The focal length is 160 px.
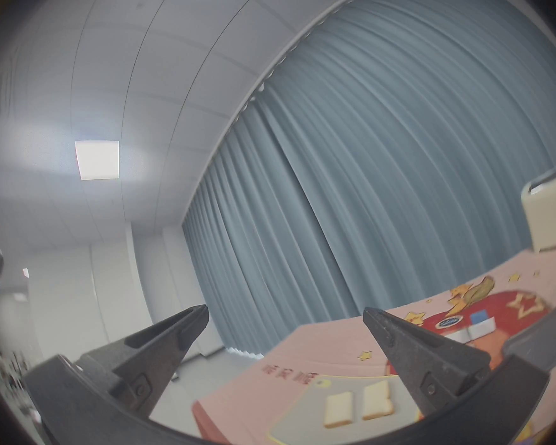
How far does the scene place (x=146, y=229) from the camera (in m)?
2.928

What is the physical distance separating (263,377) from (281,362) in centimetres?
8.2

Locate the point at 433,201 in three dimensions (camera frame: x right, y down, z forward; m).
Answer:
(0.842, -0.121, 0.668)

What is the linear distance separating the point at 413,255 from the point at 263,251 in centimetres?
128.9

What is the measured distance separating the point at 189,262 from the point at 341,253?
328.8 cm

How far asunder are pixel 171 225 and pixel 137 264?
109.9cm

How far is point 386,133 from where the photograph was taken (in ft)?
2.632

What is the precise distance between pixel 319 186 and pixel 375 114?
2.049ft

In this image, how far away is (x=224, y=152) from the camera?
2026 mm

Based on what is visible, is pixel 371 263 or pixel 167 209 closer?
pixel 371 263

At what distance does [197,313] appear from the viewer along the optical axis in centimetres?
8.2

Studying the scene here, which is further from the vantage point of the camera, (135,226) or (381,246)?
(135,226)

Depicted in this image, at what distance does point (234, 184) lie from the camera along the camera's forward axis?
1.901 metres

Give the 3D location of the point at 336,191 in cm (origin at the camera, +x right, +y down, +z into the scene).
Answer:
(38.3, -21.1, 104.5)

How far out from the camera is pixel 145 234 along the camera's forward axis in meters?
3.045

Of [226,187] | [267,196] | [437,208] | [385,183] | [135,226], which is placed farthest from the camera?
[135,226]

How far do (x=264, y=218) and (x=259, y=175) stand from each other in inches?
16.90

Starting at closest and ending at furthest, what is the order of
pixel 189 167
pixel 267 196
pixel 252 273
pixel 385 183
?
pixel 385 183 → pixel 267 196 → pixel 252 273 → pixel 189 167

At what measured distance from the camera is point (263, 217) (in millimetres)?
1582

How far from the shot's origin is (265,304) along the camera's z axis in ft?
5.680

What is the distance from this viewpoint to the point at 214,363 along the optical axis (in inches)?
89.90

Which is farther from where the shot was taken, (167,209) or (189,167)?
(167,209)

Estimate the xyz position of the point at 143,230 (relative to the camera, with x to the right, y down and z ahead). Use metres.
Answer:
(-2.828, 0.140, 2.910)
